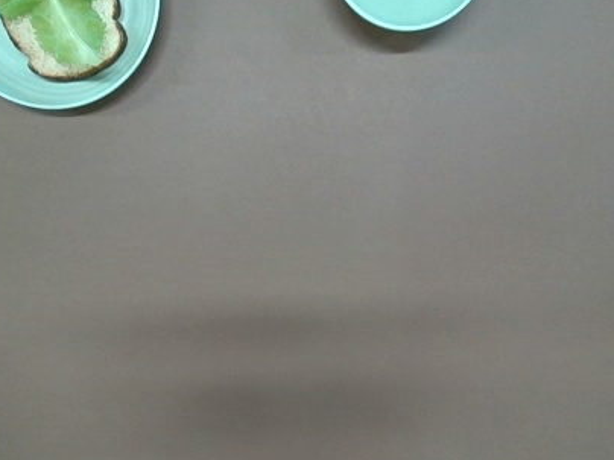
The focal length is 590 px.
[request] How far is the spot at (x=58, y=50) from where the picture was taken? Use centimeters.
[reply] 51.8 cm.
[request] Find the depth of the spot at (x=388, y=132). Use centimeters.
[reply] Roughly 56.5 cm.
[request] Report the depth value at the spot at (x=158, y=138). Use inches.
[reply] 22.2 in or so.
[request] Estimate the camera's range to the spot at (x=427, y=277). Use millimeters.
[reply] I'd say 577 mm.
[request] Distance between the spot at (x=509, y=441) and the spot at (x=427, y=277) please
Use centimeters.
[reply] The distance is about 19.7 cm.
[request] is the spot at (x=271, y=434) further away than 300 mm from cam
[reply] Yes
